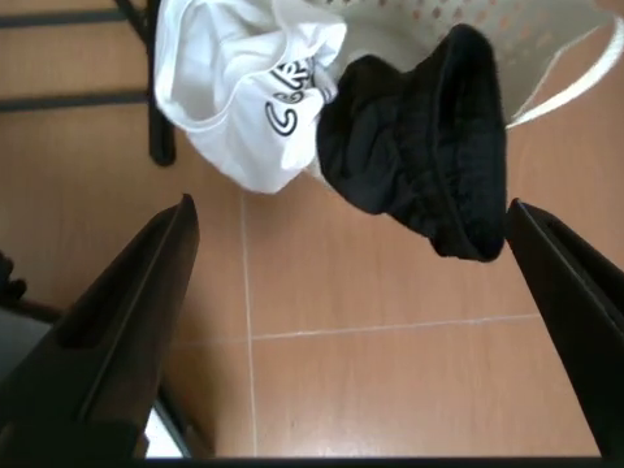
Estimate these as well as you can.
Tell me the distance from the viewpoint to pixel (438,277). [cm]

74.5 cm

Compared with pixel (451,178), is pixel (463,434) closer to the camera? True or false?

false

Between pixel (463,434) and pixel (196,42), what's the distance in cm?

70.8 cm

